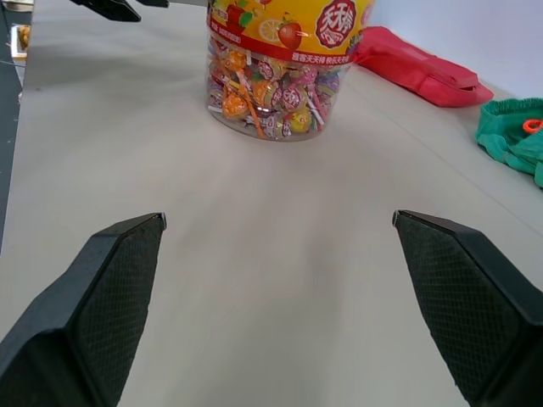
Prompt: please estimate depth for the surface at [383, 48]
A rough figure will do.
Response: 53 cm

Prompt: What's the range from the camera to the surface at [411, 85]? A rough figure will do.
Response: 52 cm

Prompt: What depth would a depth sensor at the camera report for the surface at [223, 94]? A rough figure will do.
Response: 30 cm

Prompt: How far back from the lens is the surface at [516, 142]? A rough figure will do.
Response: 42 cm

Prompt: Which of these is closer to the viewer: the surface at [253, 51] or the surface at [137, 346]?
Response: the surface at [137, 346]

